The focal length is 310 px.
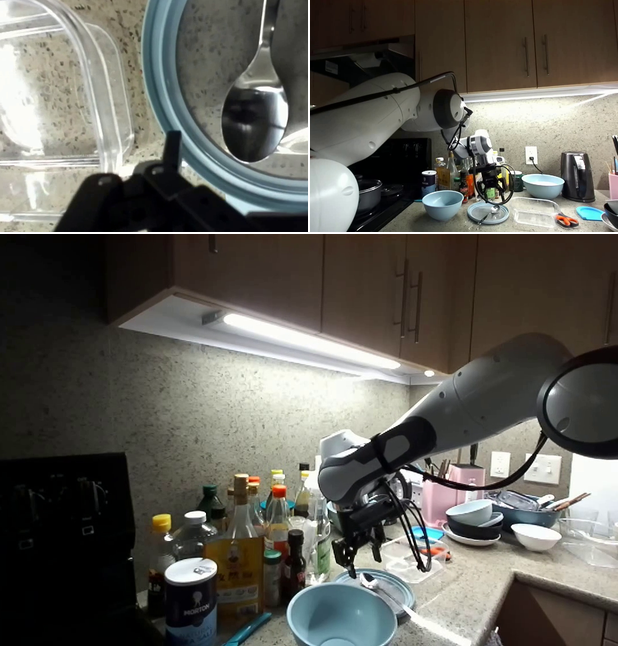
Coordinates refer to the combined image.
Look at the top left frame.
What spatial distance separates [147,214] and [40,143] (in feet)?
0.56

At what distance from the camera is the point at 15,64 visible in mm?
251

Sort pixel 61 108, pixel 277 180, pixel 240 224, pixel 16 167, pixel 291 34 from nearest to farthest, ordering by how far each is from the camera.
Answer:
pixel 240 224 → pixel 291 34 → pixel 277 180 → pixel 61 108 → pixel 16 167

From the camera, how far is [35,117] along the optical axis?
25.7 centimetres

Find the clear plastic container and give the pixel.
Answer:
[101,103]

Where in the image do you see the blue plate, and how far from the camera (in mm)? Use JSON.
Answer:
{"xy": [161, 69], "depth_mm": 195}

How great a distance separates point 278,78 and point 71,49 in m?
0.14

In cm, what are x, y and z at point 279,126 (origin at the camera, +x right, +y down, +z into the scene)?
(7.4, 0.7, 17.4)

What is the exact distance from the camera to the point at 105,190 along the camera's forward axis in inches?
4.28

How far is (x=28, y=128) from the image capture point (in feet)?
0.86

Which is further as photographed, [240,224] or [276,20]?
[276,20]

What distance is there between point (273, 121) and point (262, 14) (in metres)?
0.06

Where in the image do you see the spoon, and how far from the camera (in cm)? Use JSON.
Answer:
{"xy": [260, 82], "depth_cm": 17.8}

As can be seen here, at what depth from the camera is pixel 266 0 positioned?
171 millimetres

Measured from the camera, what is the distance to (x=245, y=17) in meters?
0.18

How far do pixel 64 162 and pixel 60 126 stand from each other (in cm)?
3.0

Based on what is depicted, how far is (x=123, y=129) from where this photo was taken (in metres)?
0.23

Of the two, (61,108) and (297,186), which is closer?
(297,186)

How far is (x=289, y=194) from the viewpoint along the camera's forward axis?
191mm

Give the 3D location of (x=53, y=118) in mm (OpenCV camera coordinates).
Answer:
(-76, 2, 252)
